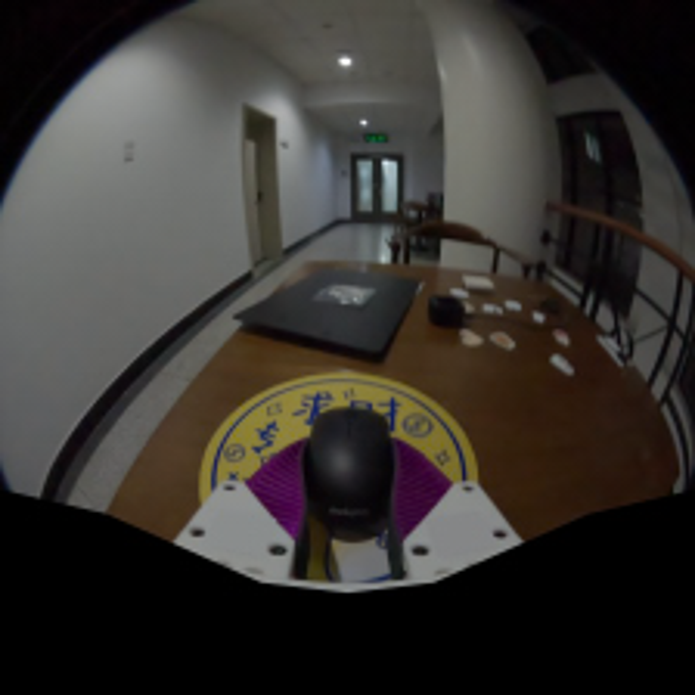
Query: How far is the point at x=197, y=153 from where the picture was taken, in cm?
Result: 148.1 cm
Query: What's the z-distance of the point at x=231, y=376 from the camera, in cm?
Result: 28.6 cm
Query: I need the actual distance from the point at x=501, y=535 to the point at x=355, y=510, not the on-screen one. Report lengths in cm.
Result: 7.0 cm
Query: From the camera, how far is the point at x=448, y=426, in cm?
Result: 22.3 cm
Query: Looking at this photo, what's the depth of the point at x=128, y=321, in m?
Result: 1.303 m
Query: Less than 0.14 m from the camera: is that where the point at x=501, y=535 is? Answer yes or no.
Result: Yes
